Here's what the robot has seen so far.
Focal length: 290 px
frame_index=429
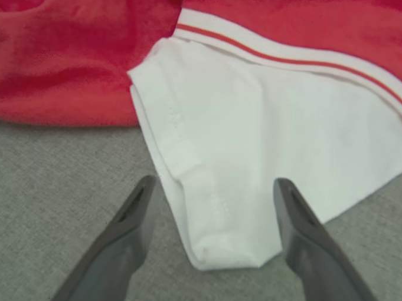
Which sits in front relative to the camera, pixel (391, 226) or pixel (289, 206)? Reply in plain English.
Looks like pixel (289, 206).
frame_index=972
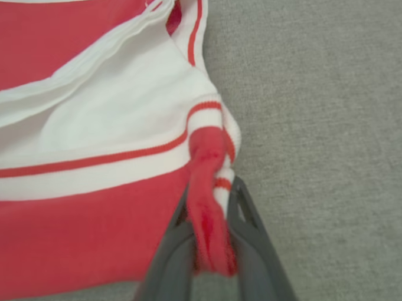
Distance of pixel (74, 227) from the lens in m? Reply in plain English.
Looks like 0.13 metres.
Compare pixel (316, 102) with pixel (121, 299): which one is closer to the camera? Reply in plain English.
Pixel (121, 299) is nearer.
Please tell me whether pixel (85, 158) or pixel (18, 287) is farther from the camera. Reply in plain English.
Pixel (85, 158), by depth.
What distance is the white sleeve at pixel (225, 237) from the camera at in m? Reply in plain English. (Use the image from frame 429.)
About 0.11 metres.
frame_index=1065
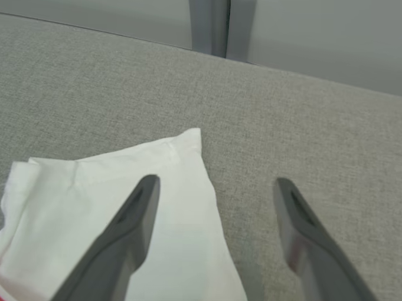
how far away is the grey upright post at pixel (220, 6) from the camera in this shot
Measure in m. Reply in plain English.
Around 0.49 metres.
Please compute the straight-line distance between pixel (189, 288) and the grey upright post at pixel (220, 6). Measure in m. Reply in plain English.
Approximately 0.46 metres.
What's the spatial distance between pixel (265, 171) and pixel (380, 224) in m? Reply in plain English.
That's roughly 0.08 metres.
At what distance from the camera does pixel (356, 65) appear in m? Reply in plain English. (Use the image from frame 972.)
The depth is 0.15 metres.
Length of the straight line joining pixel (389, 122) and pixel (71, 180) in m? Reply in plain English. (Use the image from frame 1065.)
0.22 metres or so.
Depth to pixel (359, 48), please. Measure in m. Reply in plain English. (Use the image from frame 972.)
It's roughly 0.15 metres from the lens.
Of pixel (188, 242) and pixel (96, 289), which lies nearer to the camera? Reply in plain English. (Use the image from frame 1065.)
pixel (96, 289)
